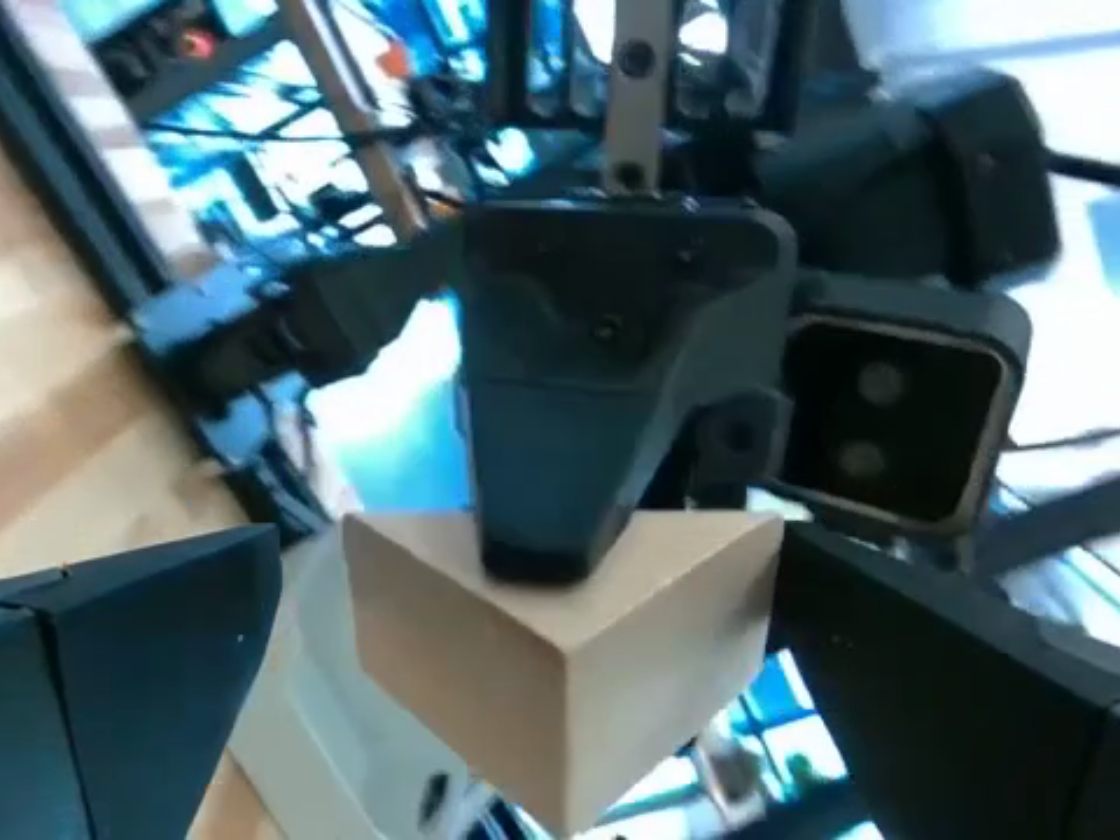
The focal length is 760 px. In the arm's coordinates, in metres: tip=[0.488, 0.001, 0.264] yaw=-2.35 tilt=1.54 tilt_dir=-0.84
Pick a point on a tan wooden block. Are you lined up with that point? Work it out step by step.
Tan wooden block: at (565, 680)
Going straight down, the gripper lands at: (525, 559)
Offset right in the image ≈ -0.003 m
Offset up in the image ≈ -0.028 m
Image right, in the arm's axes = (cos(yaw), sin(yaw)) = (cos(-2.35), sin(-2.35)) = (-0.703, -0.711)
Image up, in the arm's axes = (-sin(yaw), cos(yaw)) = (0.711, -0.703)
Move = offset right × image right + offset up × image up = -0.003 × (-0.703, -0.711) + (-0.028) × (0.711, -0.703) = (-0.018, 0.022) m
New position = tip + move = (0.488, 0.001) + (-0.018, 0.022) = (0.470, 0.023) m
Length of the move = √((-0.018)² + 0.022²) = 0.028 m
Lined up (within 0.02 m)? 0.028 ≥ 0.02, so no
